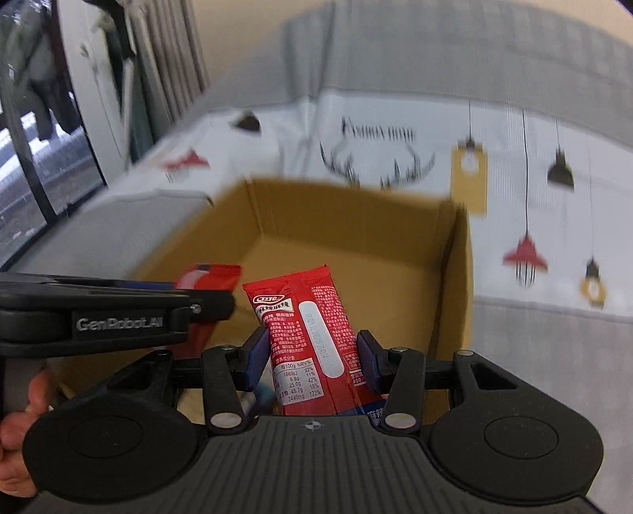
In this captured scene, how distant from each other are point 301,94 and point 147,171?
0.316m

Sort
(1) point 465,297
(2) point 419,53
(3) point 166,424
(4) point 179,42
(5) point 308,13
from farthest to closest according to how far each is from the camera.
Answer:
(4) point 179,42 → (5) point 308,13 → (2) point 419,53 → (1) point 465,297 → (3) point 166,424

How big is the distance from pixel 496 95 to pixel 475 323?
0.376 metres

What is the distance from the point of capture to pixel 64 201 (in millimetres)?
1669

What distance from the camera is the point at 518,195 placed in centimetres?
37.1

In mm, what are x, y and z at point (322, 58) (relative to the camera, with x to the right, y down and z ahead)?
(14, -404, 470)

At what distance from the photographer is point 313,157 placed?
482mm

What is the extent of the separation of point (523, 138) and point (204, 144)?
51.6 centimetres

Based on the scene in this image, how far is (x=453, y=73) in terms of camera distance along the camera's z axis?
0.388m

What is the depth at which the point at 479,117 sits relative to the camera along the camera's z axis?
38.6cm

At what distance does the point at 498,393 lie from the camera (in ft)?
0.199

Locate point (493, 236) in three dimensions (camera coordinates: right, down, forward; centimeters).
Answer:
(26.4, -4.6, 37.9)

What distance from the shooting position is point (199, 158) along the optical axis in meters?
0.383

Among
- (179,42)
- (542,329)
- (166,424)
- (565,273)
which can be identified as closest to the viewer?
(166,424)

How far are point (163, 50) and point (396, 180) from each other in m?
0.784

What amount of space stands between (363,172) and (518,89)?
0.330m

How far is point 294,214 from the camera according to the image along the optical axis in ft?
1.285

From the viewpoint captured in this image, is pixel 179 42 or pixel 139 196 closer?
pixel 139 196

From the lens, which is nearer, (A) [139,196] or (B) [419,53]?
(A) [139,196]

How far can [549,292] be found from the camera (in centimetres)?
32.5

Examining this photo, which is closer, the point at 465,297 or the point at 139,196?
the point at 465,297

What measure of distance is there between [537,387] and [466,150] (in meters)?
0.357

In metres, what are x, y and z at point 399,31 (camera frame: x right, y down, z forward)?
(0.157, -0.440, 0.403)
